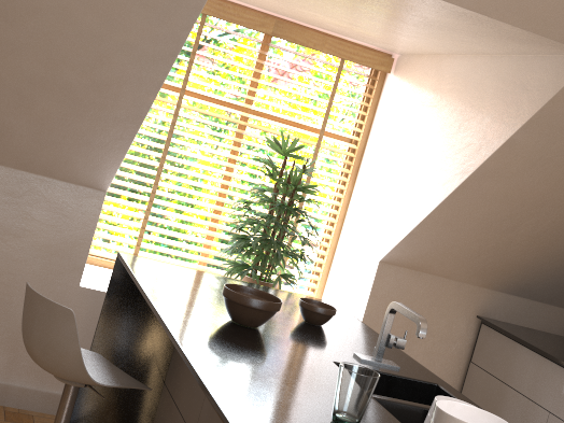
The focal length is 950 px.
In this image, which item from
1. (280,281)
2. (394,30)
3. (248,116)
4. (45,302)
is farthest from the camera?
(248,116)

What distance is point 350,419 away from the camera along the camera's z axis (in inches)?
92.9

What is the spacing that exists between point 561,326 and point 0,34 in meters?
3.41

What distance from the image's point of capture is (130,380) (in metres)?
3.28

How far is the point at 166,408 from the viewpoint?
3.96 m

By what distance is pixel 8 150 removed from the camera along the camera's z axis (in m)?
4.24

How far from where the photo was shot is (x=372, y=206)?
520cm

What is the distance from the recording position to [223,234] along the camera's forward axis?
213 inches

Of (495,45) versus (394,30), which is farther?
(394,30)

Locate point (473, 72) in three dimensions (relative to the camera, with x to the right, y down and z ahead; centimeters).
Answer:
(91, -66, 450)

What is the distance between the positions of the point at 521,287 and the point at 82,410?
96.0 inches

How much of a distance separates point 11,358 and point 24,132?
3.59ft

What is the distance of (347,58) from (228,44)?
0.67m

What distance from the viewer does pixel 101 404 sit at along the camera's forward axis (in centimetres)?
403

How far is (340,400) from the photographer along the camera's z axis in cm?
236

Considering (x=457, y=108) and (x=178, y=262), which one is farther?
(x=178, y=262)

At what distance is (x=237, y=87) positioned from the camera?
17.4 feet

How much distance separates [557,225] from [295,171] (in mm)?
1312

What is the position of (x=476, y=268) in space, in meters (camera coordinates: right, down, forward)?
(1.01, 0.29, 5.00)

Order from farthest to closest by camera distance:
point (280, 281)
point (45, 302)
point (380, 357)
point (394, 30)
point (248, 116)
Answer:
1. point (248, 116)
2. point (280, 281)
3. point (394, 30)
4. point (380, 357)
5. point (45, 302)

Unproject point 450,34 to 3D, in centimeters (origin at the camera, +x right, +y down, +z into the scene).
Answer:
(74, -77, 413)

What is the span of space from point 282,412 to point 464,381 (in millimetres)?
3028

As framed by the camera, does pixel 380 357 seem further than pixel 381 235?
No
